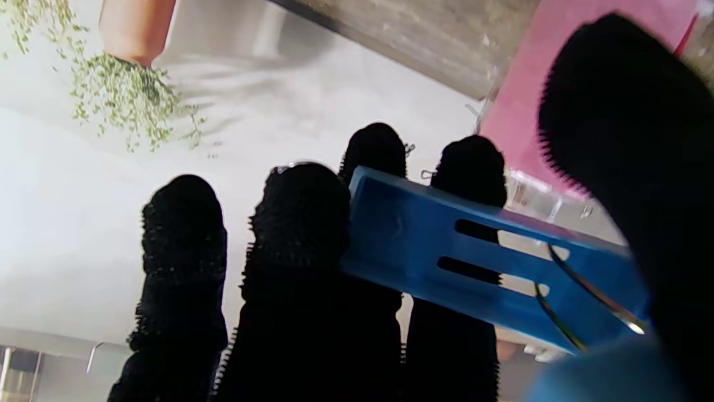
Operator: I'd like the distance from the camera to the spot at pixel [309, 18]. Measure in centimetres. Roughly is fine. Number only.
Robot: 57
Operator: Give me the depth of the spot at pixel [399, 224]. Measure in centimetres. Roughly is fine. Number only.
Robot: 10
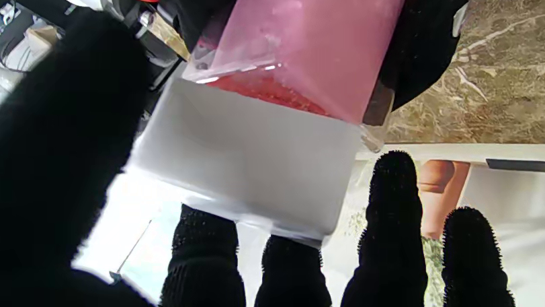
Operator: I'd like the distance from the camera to the spot at pixel [525, 284]. Measure in centimetres. Roughly is fine. Number only.
Robot: 52
Operator: Give me the depth of the spot at pixel [522, 113]. Measure in centimetres. Roughly is fine. Number only.
Robot: 47
